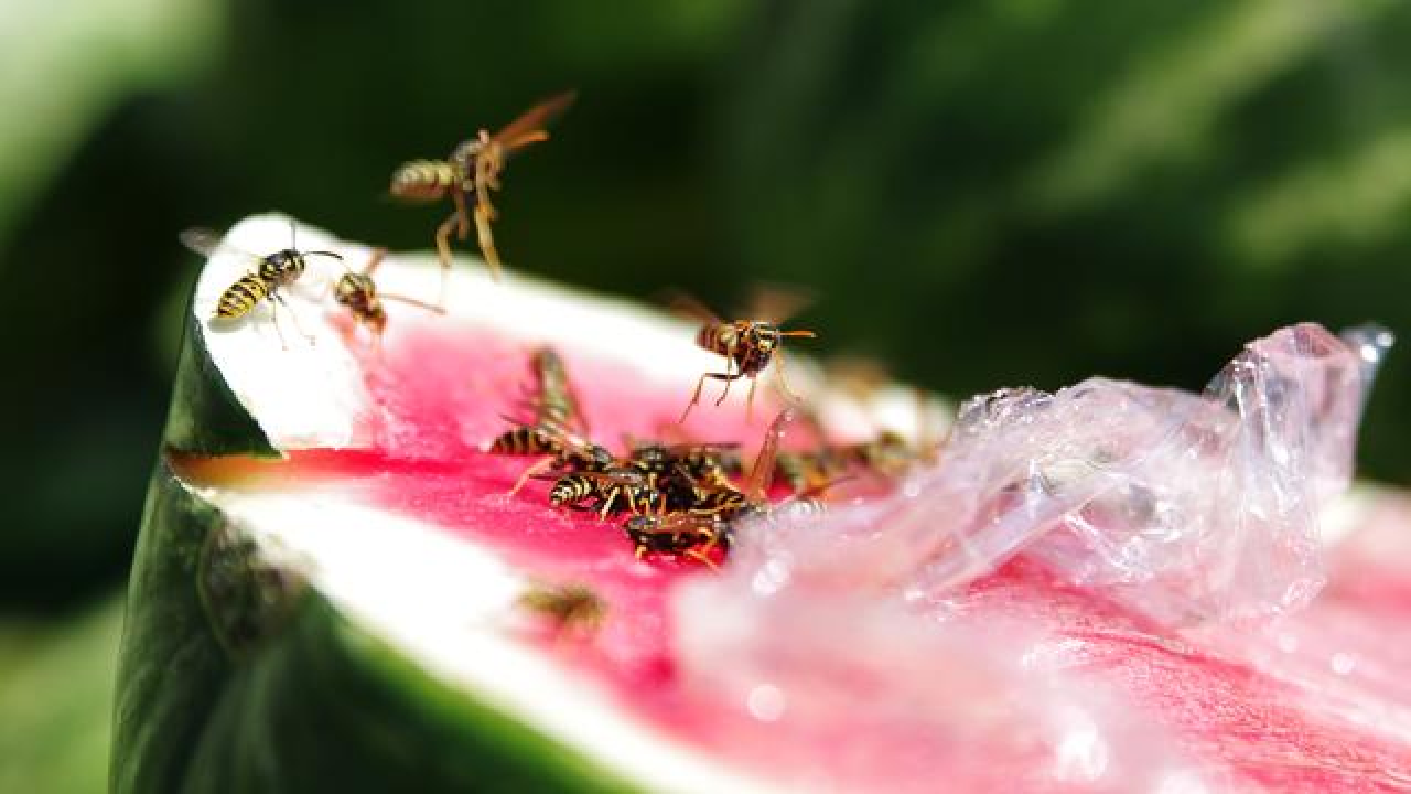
Compute the depth of the crumpled plastic film in camera coordinates. Use inches.

12

